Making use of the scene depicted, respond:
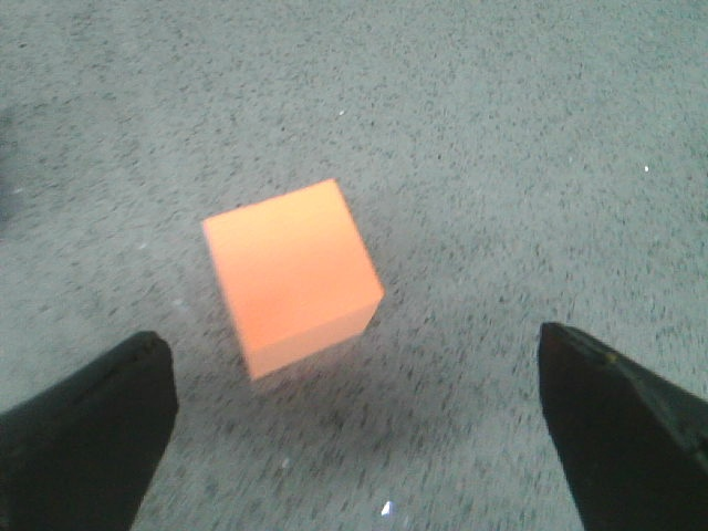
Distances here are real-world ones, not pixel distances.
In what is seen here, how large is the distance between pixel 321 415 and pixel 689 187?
0.888 feet

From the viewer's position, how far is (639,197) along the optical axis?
33.7cm

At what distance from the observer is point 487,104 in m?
0.350

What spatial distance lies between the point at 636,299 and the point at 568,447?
9.57 inches

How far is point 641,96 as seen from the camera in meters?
0.371

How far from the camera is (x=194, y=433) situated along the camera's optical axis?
0.248 meters

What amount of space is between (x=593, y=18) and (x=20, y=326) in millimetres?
410

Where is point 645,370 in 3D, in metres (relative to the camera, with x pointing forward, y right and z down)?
(0.083, 0.044, 0.019)

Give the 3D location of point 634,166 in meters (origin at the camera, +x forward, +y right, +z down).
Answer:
(0.346, 0.177, -0.047)

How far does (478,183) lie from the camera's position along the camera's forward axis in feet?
1.064

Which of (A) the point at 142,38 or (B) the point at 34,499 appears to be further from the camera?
(A) the point at 142,38

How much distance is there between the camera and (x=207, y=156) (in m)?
0.306

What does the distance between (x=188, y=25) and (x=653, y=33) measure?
32.6 cm

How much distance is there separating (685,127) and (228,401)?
0.337 metres

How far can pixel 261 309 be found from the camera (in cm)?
21.4

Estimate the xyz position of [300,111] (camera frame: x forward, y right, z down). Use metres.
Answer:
(0.327, -0.033, -0.078)

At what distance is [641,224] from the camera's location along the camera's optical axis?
1.082ft

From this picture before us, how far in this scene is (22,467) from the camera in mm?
63

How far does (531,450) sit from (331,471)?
0.323ft

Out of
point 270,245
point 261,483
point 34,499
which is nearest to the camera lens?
point 34,499

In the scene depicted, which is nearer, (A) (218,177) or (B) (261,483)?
(B) (261,483)

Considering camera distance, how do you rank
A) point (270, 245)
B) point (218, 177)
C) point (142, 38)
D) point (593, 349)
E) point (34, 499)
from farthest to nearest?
point (142, 38)
point (218, 177)
point (270, 245)
point (593, 349)
point (34, 499)

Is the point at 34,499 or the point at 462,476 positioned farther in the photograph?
the point at 462,476
